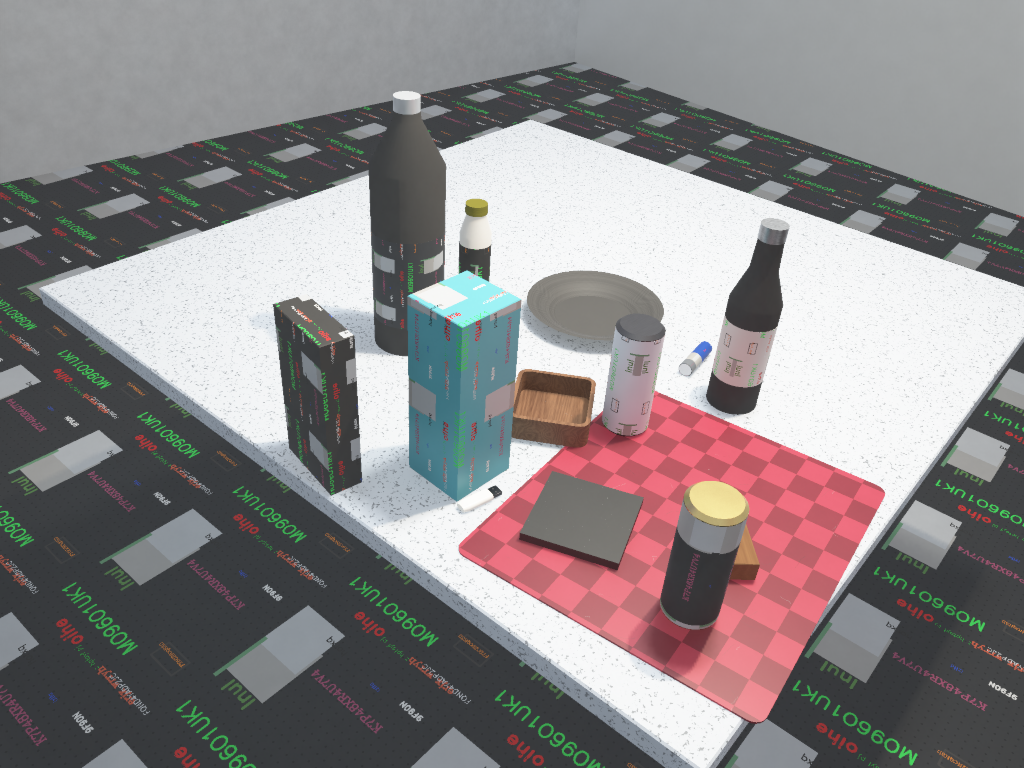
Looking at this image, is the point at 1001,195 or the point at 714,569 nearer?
the point at 714,569

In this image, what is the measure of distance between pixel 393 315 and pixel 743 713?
0.599 meters

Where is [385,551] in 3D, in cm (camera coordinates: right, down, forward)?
(-12.2, 16.2, 85.0)

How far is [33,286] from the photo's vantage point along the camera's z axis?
263.1cm

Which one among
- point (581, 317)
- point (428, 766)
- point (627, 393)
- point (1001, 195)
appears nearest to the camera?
point (627, 393)

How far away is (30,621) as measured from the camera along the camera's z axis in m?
1.650

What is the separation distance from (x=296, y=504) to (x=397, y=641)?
0.442 metres

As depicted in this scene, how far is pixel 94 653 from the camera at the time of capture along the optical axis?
5.252ft

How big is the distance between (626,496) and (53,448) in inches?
65.03

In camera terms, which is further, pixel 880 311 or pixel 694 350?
pixel 880 311

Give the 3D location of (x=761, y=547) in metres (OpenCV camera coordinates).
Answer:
(0.244, 0.160, 0.860)

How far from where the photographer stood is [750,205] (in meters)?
1.548

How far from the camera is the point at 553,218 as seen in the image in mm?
1455

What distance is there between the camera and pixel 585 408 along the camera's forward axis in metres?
1.023

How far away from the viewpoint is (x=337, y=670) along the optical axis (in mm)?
1602

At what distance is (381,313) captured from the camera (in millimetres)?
1076

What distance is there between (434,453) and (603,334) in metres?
0.367

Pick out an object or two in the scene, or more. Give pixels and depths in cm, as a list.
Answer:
- battery (695,358): 110.2 cm
- tray (553,408): 102.0 cm
